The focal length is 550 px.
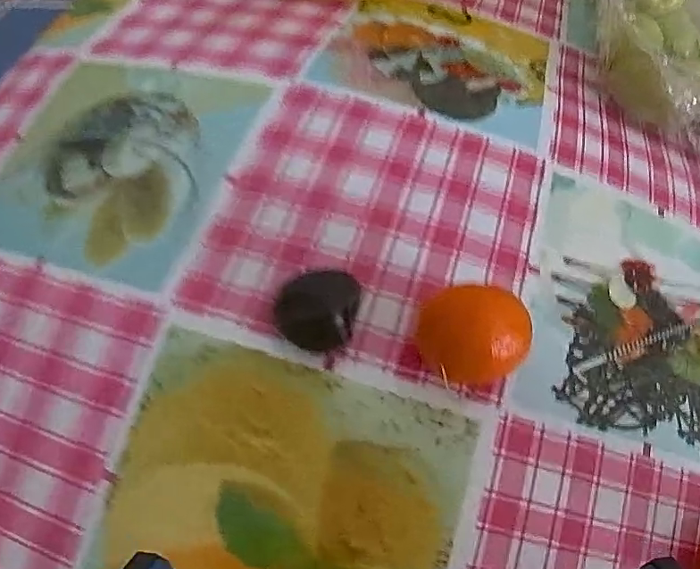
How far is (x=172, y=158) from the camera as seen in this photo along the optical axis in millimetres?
226

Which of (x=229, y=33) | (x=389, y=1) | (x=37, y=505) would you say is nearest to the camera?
(x=37, y=505)

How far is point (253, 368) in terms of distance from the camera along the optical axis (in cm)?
18.3

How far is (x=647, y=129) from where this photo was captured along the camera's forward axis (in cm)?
27.4

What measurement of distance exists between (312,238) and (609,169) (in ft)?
0.490

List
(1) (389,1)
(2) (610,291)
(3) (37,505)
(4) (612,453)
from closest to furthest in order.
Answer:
(3) (37,505)
(4) (612,453)
(2) (610,291)
(1) (389,1)

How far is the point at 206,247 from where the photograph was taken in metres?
0.205

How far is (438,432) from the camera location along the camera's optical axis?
0.177 m

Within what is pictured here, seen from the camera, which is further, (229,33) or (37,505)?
(229,33)

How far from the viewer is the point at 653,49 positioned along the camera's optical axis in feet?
0.724

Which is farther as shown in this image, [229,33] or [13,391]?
[229,33]

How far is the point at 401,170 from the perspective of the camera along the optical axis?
23.0 centimetres

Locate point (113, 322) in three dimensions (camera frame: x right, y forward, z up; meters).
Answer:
(-0.086, 0.186, -0.011)

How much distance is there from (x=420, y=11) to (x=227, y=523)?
0.293 meters

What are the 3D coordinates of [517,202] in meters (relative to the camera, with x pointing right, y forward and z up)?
(0.071, 0.229, 0.037)

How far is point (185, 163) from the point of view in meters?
0.225

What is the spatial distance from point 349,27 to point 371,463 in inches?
9.18

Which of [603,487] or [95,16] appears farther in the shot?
[95,16]

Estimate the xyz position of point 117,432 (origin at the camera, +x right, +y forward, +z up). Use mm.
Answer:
(-79, 168, -46)

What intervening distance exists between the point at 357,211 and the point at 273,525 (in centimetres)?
12.3

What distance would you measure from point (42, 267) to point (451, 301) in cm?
15.7

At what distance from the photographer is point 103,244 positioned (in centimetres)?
20.2

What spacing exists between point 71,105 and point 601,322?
0.868 ft
